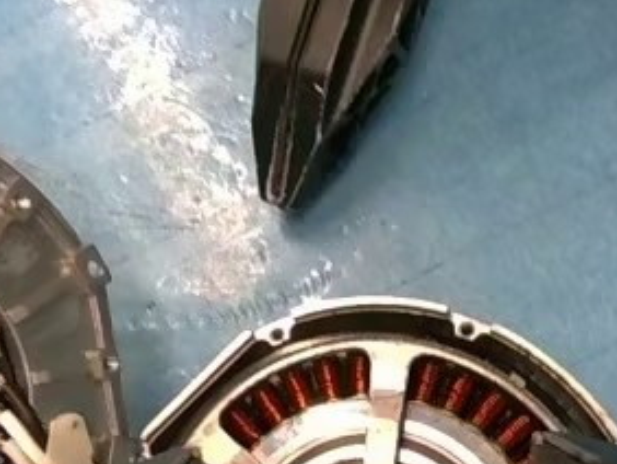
Distance from the spot at pixel (x=294, y=123) to the spot at pixel (x=443, y=174) (centimetres)? Format: JSON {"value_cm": 3.7}
Tell me the distance from the viewpoint to the spot at pixel (x=265, y=84). I need it in centimetres. Format: JSON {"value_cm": 19.1}
I need to know which of the spot at pixel (x=265, y=68) and the spot at pixel (x=429, y=460) is farther from the camera. Format: JSON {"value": "spot at pixel (x=265, y=68)"}
How far away from the viewer does the spot at pixel (x=276, y=366) sit (centimetres)? Format: JSON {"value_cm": 15.0}
what depth is the spot at pixel (x=443, y=174) at
I need it in centimetres. Format: JSON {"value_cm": 20.0}
